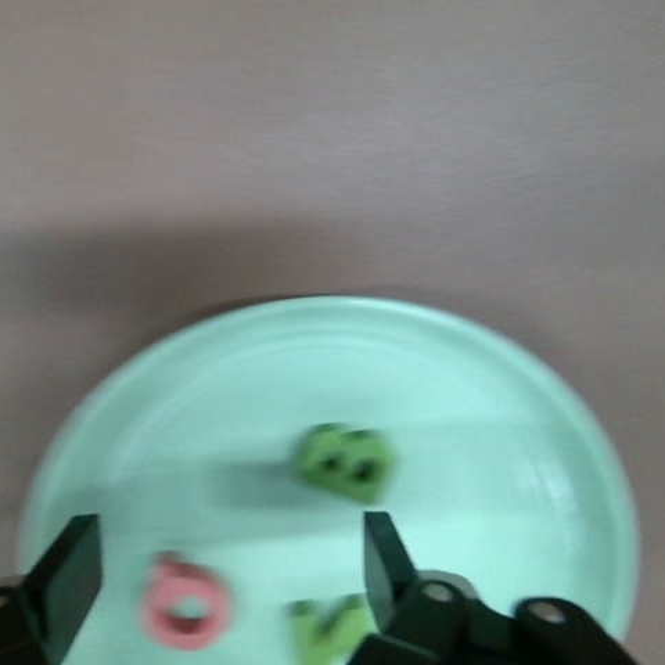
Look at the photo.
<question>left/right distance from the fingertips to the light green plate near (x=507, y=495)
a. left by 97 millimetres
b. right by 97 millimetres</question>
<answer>b. right by 97 millimetres</answer>
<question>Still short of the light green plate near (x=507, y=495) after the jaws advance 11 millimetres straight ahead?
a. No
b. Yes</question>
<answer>b. Yes</answer>
